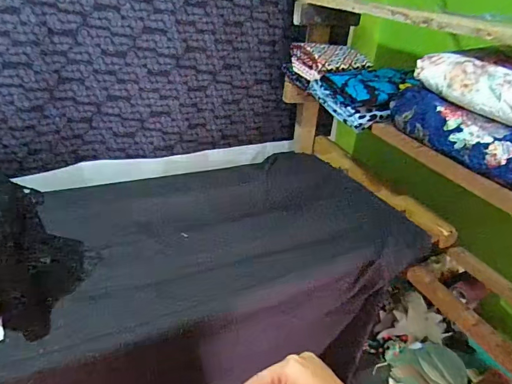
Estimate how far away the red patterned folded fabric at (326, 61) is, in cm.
100.3
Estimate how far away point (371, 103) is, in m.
0.826
